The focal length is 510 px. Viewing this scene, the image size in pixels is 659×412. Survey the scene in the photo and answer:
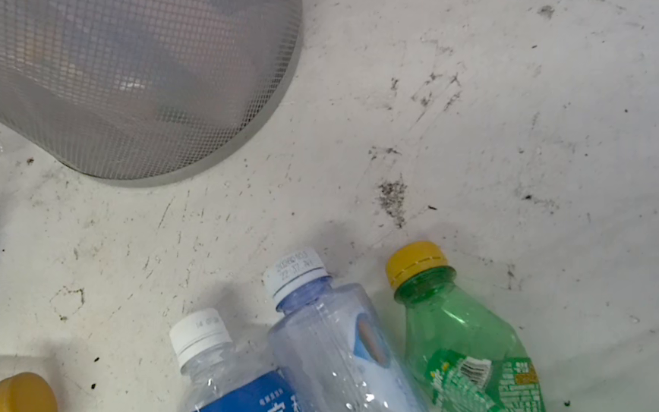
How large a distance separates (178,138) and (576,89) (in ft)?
0.744

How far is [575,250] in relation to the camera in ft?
0.988

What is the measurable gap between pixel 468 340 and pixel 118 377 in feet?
0.647

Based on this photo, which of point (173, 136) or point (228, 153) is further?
point (228, 153)

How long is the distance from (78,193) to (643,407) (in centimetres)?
33.7

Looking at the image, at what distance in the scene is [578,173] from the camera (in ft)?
1.029

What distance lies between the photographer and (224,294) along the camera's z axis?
0.996 feet

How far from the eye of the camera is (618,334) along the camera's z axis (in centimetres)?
28.8

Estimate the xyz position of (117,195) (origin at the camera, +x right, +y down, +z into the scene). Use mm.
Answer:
(-146, -7, 328)

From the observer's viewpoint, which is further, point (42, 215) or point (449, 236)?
point (42, 215)

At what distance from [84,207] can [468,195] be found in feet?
0.800

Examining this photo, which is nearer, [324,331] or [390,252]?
[324,331]

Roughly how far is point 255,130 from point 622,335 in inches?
8.69

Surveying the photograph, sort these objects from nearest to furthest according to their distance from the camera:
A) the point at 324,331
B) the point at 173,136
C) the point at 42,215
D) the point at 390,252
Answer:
the point at 324,331 < the point at 173,136 < the point at 390,252 < the point at 42,215

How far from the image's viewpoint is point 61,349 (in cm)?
29.8

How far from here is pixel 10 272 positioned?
316mm

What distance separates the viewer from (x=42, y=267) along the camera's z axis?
0.316 meters

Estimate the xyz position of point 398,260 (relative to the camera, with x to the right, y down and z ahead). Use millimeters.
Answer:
(32, 26, 277)

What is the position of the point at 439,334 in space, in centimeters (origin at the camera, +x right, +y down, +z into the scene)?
(4.6, 5.4, 24.4)

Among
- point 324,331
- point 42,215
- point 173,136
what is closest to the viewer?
point 324,331

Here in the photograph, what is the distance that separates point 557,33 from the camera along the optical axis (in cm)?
34.0

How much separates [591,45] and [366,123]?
131 mm

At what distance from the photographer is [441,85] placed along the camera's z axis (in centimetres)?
33.6
